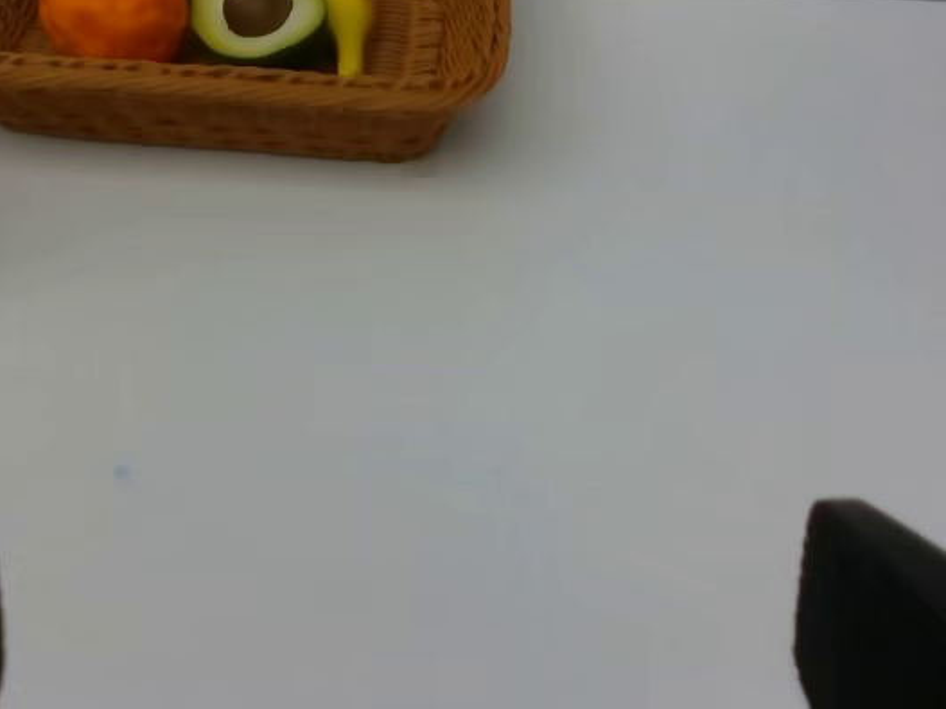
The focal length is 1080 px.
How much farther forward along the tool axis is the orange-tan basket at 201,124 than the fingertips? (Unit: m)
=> 0.43 m
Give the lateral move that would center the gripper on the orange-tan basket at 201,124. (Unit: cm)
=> 9 cm to the left
